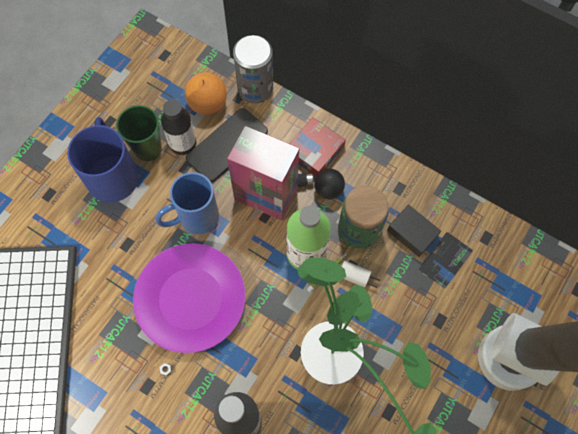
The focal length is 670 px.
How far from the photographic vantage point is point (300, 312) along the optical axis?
1.08 metres

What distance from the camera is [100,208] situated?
1146mm

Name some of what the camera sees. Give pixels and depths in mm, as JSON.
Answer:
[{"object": "plug", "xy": [305, 179], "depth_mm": 1145}, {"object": "ball", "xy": [329, 184], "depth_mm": 1111}, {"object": "charger", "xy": [357, 274], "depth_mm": 1085}, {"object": "can", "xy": [253, 69], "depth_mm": 1113}]

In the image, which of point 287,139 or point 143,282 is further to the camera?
point 287,139

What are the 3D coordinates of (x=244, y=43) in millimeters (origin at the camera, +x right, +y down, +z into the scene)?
(-75, -291, 1124)

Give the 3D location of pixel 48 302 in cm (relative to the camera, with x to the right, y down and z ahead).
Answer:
(-38.6, 13.7, 107.0)

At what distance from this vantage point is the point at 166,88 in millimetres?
1232

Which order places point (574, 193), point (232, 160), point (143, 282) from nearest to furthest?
point (232, 160) → point (143, 282) → point (574, 193)

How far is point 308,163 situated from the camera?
1.15 m

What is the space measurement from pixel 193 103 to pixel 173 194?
0.20m

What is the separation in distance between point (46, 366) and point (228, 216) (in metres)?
0.37

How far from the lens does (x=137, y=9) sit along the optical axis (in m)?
2.29

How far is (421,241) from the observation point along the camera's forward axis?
1102 mm

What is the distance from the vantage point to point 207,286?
1095 mm

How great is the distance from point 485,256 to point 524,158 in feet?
1.39

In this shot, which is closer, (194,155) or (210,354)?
(210,354)

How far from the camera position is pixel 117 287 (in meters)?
1.10

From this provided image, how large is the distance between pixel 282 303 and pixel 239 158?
253mm
